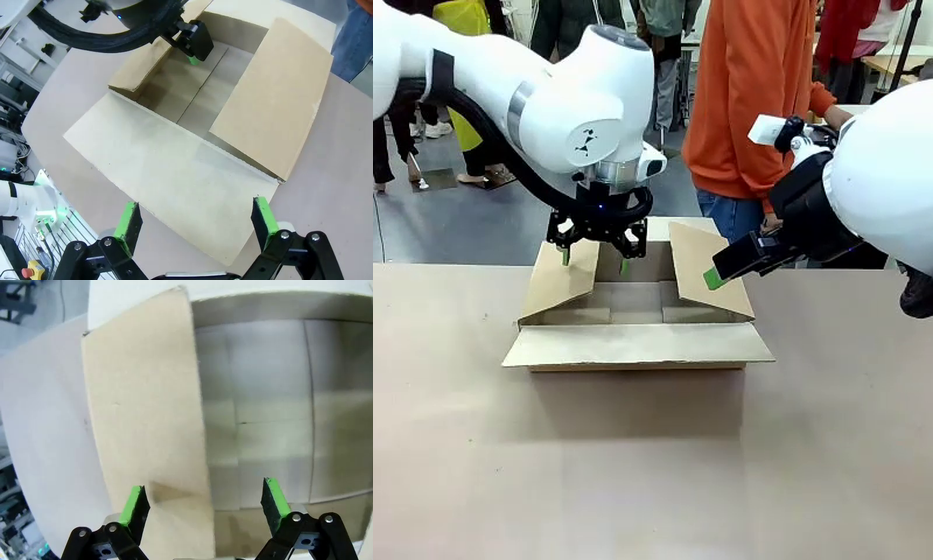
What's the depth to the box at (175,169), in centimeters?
28.9

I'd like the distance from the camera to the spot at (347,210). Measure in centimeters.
30.4

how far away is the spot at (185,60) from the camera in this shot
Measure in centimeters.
47.9

